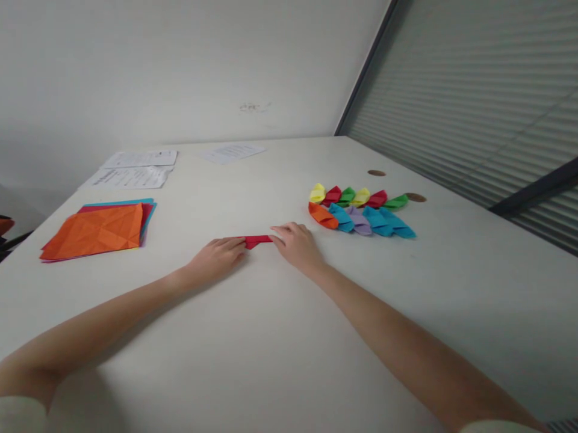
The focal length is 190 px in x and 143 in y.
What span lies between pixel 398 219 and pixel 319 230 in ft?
0.629

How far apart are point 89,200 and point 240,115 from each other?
0.832 meters

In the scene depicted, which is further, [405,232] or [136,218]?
[405,232]

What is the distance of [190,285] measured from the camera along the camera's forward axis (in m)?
0.284

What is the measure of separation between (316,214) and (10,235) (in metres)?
1.446

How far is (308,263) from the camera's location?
1.202 feet

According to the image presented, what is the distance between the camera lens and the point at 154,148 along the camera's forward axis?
756mm

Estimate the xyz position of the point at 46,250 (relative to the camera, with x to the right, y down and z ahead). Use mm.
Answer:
(-518, 100, 289)

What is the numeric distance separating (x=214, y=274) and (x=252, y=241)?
13.3 cm

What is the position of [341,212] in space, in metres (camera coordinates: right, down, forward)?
(0.124, -0.012, 0.539)

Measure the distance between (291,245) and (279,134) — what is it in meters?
0.907

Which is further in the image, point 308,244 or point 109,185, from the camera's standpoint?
point 109,185

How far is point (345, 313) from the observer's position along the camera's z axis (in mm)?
327

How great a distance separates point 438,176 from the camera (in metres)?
0.820

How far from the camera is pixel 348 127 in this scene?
1.126 meters

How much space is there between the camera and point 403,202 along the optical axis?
2.015 ft

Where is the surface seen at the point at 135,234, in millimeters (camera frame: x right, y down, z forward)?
(-350, 56, 364)

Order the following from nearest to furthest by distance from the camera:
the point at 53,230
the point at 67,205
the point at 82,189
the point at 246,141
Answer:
1. the point at 53,230
2. the point at 67,205
3. the point at 82,189
4. the point at 246,141

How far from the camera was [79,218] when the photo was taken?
0.372 metres

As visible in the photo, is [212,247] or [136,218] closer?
[212,247]

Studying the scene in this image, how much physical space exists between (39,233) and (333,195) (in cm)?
77.3

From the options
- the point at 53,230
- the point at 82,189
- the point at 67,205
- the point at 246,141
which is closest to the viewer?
the point at 53,230

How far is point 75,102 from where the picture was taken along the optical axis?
0.632m
